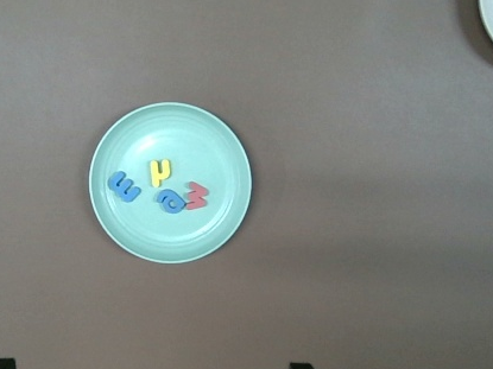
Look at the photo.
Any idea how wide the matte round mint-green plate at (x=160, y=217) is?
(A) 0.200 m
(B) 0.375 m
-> (A)
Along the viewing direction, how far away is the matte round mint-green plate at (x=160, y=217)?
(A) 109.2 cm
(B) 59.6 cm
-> (B)
